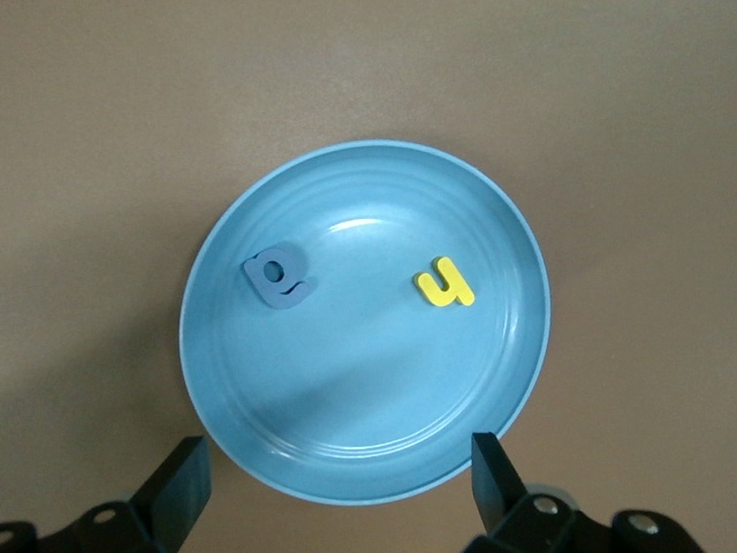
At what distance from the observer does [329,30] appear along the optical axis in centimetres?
22.4

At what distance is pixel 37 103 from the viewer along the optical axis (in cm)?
20.2

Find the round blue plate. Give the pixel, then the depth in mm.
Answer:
[347,462], 254 mm

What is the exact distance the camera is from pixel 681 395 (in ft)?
1.034

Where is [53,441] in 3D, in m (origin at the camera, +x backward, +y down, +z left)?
(-0.229, 0.085, 0.165)

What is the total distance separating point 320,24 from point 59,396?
231mm

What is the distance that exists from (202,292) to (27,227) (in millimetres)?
88

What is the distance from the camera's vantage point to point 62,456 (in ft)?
0.760

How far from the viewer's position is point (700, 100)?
276mm

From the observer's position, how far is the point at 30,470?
0.230 meters

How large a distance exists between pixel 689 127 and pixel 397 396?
248mm

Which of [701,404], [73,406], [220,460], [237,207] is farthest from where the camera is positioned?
[701,404]

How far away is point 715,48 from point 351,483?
1.117 feet

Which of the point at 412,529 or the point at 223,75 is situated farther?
the point at 412,529

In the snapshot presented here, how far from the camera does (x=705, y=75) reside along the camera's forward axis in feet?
0.897

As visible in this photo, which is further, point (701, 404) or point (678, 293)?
point (701, 404)

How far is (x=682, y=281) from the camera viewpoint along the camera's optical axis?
11.72 inches

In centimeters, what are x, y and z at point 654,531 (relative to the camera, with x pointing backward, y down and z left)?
(-9.2, 5.3, -5.9)
